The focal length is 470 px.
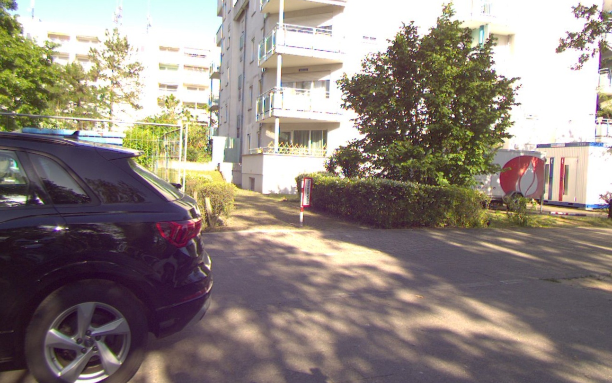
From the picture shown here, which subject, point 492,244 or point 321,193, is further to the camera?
point 321,193

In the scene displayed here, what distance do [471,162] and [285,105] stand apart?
10510mm

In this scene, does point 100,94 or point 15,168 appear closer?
point 15,168

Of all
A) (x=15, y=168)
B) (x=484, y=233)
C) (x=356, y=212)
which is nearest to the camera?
(x=15, y=168)

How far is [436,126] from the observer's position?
11641 mm

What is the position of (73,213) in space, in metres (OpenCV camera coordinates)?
(-1.41, 0.12, 2.75)

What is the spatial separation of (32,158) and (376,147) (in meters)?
10.1

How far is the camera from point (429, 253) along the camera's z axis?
7.80 m

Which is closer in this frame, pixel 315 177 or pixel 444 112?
pixel 444 112

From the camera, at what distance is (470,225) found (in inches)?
439

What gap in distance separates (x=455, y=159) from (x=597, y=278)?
5.69 meters

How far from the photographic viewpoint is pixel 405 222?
11.2 metres

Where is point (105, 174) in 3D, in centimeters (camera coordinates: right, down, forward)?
(-123, -10, 280)

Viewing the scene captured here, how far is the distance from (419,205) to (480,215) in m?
1.96

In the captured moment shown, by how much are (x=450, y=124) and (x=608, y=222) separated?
19.9ft

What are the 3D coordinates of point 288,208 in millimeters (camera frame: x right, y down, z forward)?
(-497, 461, 13021)

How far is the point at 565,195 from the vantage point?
22.4 meters

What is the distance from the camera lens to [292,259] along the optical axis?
22.3 feet

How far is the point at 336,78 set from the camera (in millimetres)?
13270

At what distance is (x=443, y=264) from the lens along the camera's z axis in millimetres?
7042

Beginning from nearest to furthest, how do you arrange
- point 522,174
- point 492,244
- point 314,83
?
point 492,244 → point 522,174 → point 314,83

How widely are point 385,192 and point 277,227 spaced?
258 centimetres

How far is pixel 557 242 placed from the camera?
9.56 m
